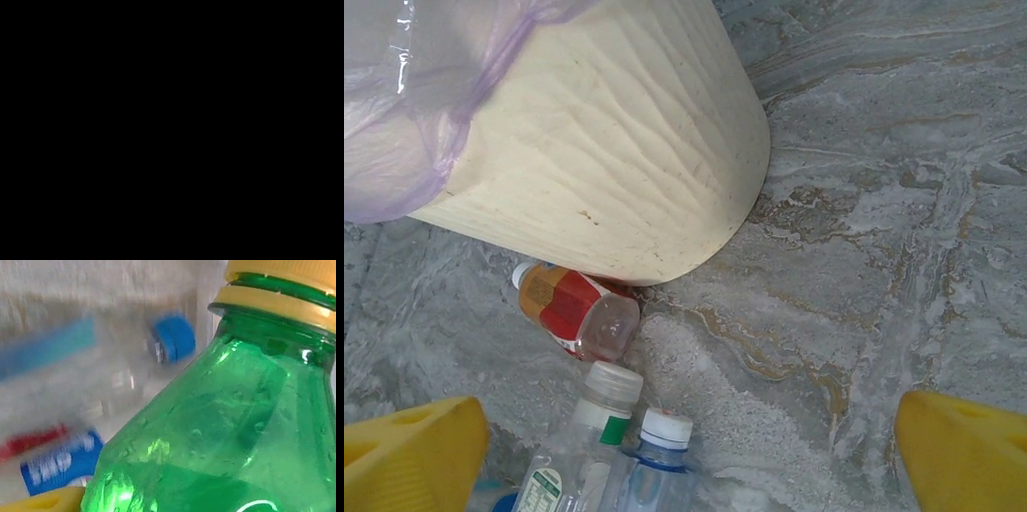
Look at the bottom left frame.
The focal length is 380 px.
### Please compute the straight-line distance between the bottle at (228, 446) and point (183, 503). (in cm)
1.2 cm

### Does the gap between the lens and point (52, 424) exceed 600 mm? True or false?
false

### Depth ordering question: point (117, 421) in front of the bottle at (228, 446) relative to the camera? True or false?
false

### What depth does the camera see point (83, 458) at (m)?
0.200 m

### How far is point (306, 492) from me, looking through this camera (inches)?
2.6 in

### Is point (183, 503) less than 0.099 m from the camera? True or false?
true

